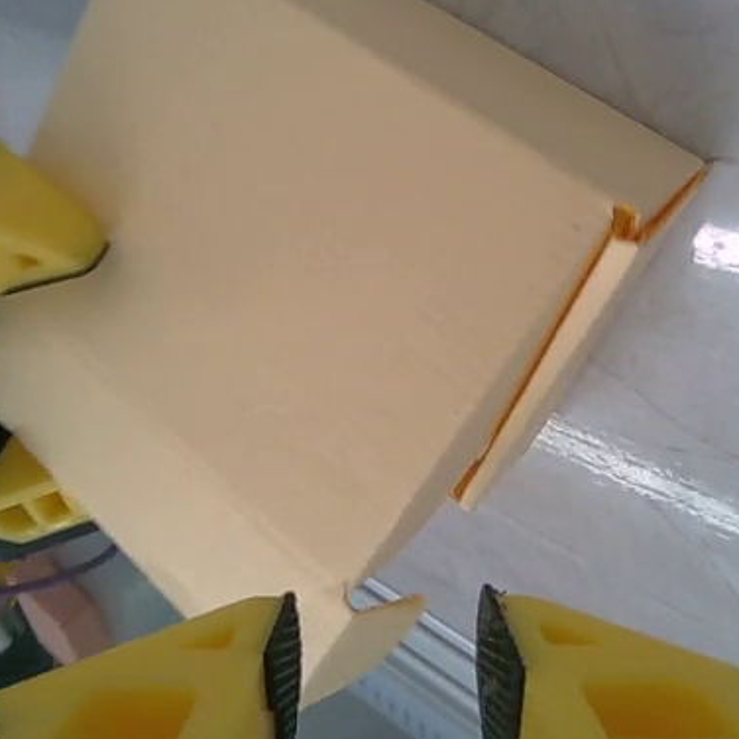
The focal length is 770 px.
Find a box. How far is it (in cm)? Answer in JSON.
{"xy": [376, 225], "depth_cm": 16.1}
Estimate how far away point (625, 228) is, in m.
0.143
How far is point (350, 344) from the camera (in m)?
0.166
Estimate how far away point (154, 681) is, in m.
0.070
